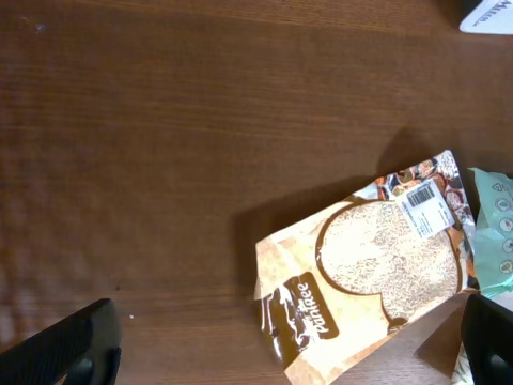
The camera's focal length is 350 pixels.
Query: Can you confirm the barcode label located at (421, 202) lies to the right of the end effector? Write 1 for yes and 0 for no.
Result: 1
Query: Would the gripper have to move left or right to meet the pale blue-green packet located at (507, 236)?
Result: Right, that's it.
Query: Determine the axial distance between the fingertips and the barcode label located at (421, 202).
Result: Roughly 8.8 in.
Query: If the end effector travels 11 in straight along where it's pointed, does it stop short of the pale blue-green packet located at (507, 236)? Write 1 for yes and 0 for no.
Result: 0
